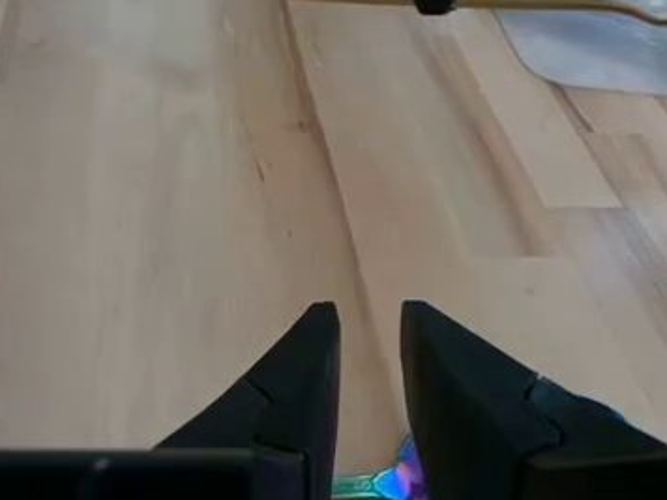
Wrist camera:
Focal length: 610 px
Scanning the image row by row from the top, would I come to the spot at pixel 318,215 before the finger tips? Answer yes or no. Yes.
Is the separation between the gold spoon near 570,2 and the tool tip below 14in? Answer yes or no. Yes.
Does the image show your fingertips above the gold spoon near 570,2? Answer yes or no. No.
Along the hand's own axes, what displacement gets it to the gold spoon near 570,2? 4.6in right / 2.0in up / 9.3in forward.
